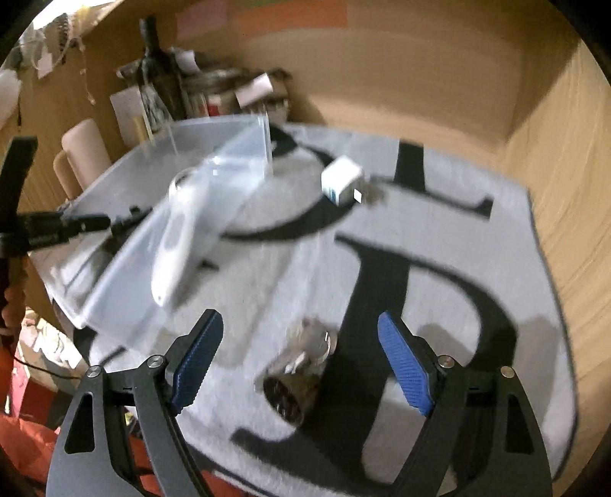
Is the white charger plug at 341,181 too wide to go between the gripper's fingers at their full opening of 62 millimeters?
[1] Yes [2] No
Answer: [2]
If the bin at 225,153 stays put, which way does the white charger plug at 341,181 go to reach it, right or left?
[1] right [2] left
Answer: [2]
